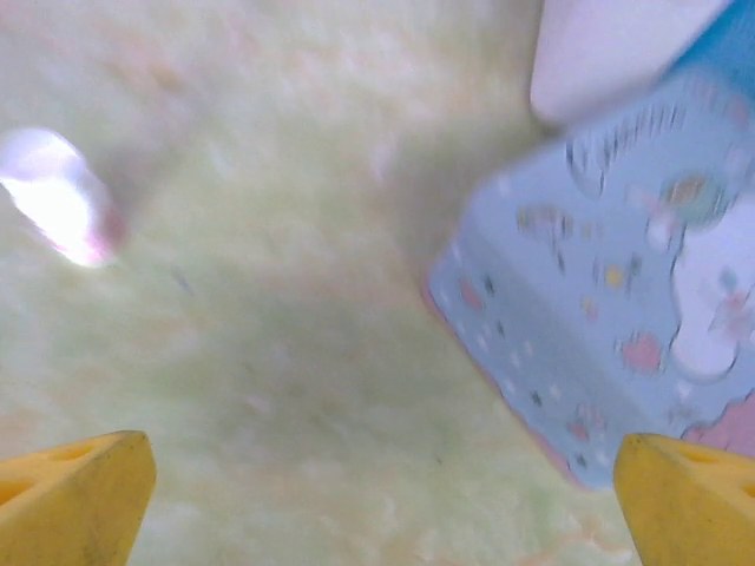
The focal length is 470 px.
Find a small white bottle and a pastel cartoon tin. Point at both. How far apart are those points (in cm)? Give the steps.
Small white bottle: pixel (53, 195), depth ≈ 16.4 cm
Pastel cartoon tin: pixel (614, 331), depth ≈ 15.4 cm
Difference across the image ≈ 20.1 cm
Depth difference = 16.4 - 15.4 = 1.0 cm
Total distance = sqrt(difference across the image^2 + depth difference^2) = sqrt(20.1^2 + 1.0^2) = 20.1 cm
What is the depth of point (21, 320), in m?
0.188
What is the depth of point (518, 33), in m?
0.336
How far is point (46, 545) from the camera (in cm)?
6.7
